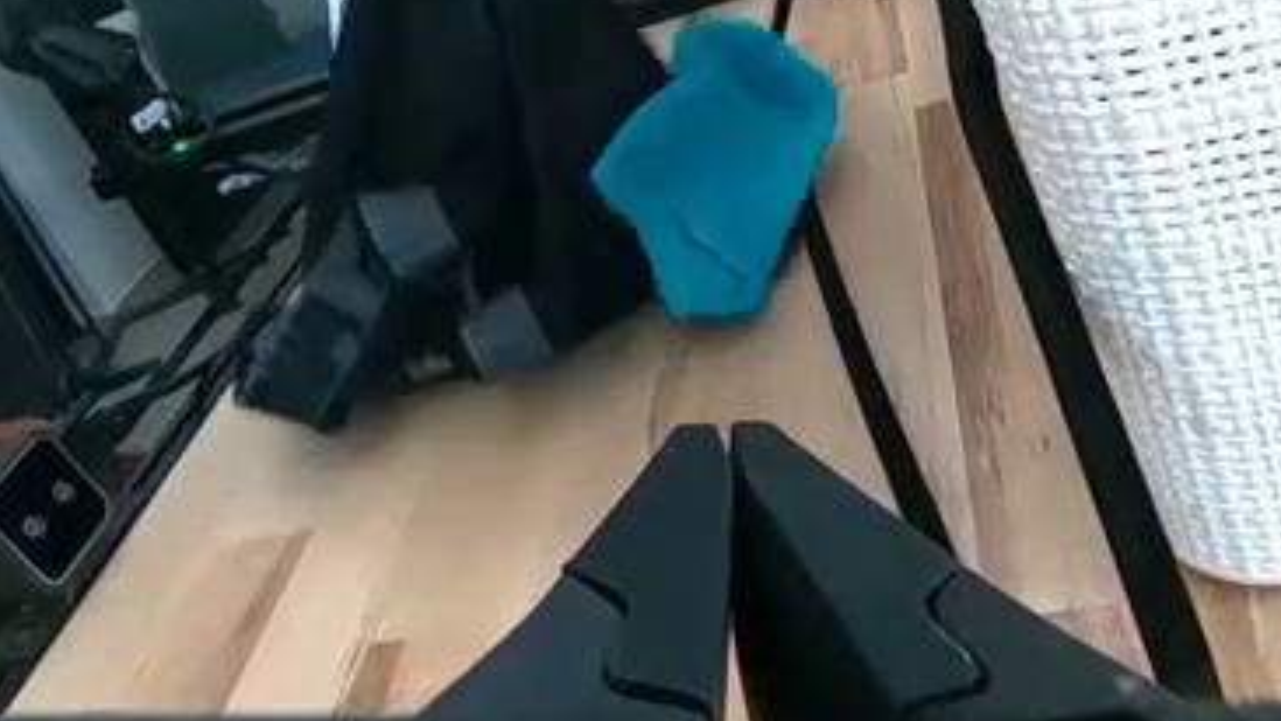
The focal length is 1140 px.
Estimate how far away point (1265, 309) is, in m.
0.20
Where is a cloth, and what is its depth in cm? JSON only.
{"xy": [705, 169], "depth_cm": 40.1}
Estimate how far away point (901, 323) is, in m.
0.38
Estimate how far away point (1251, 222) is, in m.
0.19
